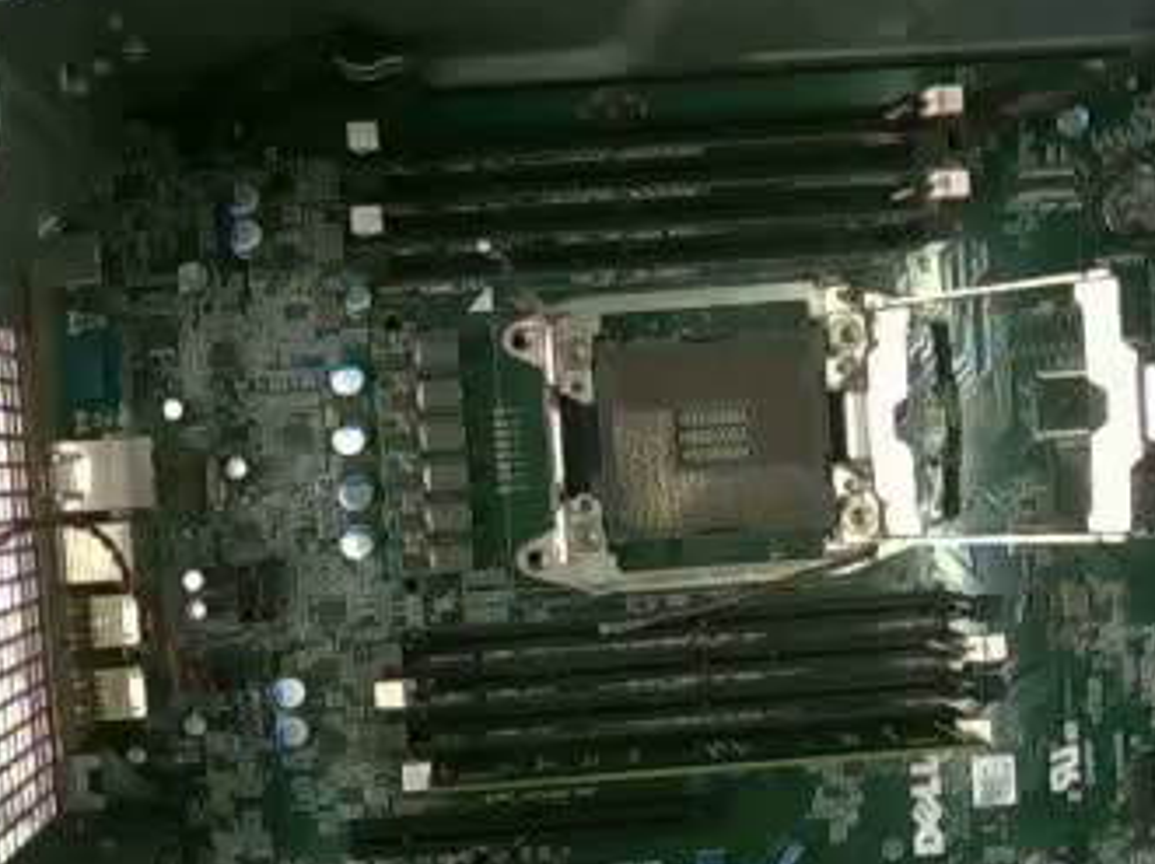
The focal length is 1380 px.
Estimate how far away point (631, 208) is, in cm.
34.9
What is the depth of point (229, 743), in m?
0.351
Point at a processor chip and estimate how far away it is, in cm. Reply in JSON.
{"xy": [712, 421], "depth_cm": 35.0}
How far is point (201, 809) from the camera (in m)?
0.352
